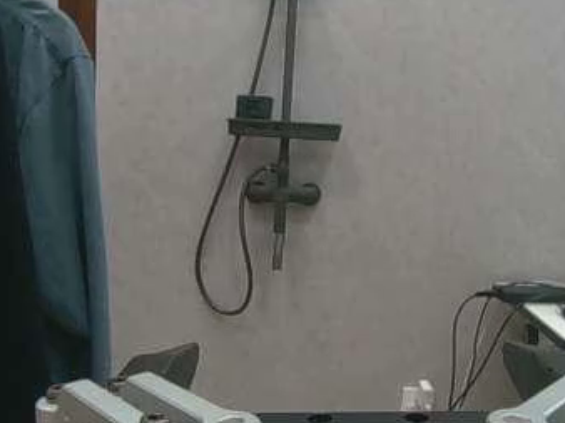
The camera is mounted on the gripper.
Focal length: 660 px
What's the z-distance of the garment from the camera? Tell me briefly. -> The garment appears at a camera distance of 0.59 meters.
